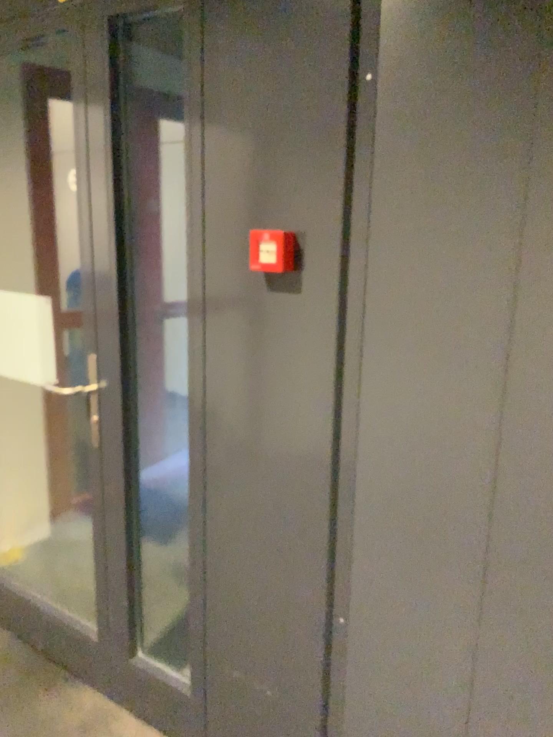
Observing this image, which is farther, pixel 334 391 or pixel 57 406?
pixel 57 406

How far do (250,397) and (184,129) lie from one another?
0.66 meters

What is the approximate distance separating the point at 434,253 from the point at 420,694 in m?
0.96

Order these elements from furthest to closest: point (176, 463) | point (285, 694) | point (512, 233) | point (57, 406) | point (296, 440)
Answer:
point (176, 463) → point (57, 406) → point (285, 694) → point (296, 440) → point (512, 233)

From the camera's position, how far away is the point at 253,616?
1604mm

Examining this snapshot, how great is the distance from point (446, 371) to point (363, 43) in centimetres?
65

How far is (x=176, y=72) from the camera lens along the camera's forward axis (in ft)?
9.77

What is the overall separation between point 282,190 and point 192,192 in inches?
10.2

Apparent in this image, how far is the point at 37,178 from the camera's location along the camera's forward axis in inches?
108

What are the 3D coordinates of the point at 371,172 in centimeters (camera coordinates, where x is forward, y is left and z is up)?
(123, -19, 37)

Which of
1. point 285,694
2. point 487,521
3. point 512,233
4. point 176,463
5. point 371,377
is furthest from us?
point 176,463

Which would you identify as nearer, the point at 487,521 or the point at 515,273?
the point at 515,273

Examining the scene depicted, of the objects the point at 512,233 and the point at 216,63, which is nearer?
the point at 512,233

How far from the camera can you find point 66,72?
2.74 meters

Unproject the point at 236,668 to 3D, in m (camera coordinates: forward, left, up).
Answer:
(1.68, 0.11, -0.83)

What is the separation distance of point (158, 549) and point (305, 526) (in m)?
0.73

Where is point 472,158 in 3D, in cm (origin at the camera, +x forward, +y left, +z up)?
(112, -35, 36)

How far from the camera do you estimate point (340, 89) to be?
48.0 inches

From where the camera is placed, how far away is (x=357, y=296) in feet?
4.26

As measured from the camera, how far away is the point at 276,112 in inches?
51.6

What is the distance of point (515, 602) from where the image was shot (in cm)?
121

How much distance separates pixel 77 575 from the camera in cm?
258

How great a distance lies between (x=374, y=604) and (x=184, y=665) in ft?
2.35
